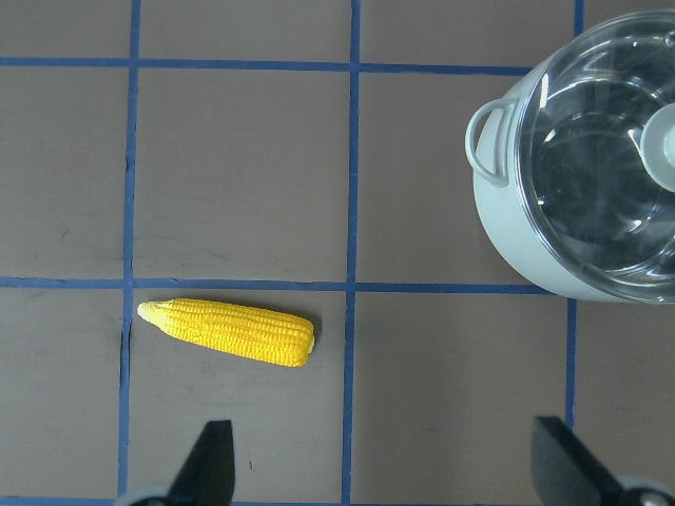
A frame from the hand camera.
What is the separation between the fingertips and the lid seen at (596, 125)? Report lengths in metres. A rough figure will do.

0.43m.

